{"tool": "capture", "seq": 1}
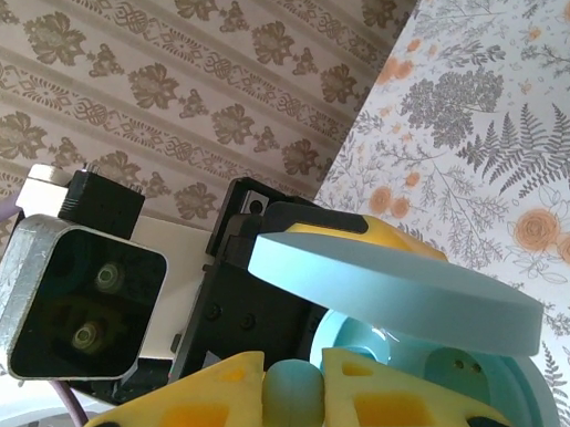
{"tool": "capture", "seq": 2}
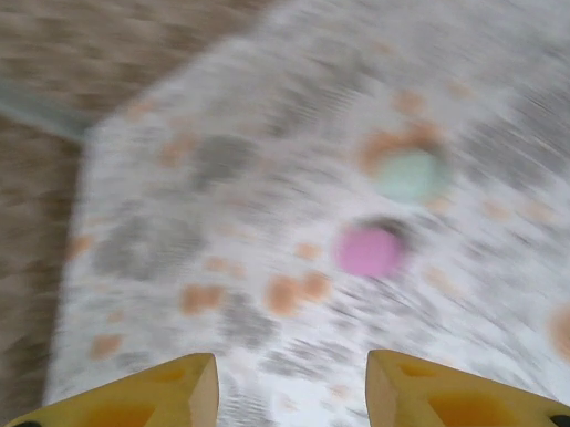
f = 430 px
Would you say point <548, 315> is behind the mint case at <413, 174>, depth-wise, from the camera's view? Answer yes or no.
No
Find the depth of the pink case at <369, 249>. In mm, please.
368 mm
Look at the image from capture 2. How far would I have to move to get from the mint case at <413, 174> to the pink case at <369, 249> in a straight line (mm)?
73 mm
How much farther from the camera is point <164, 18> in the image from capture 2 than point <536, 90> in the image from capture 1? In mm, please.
219 mm
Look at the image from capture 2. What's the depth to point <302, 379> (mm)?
406 mm
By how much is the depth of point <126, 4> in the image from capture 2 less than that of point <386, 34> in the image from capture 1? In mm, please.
103 mm
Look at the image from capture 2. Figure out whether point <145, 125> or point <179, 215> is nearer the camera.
Point <179, 215>
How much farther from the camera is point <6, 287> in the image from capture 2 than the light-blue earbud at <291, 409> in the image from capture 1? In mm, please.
683 mm
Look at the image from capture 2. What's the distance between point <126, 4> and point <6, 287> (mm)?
529 mm
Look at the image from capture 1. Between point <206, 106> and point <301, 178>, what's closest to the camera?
Point <206, 106>
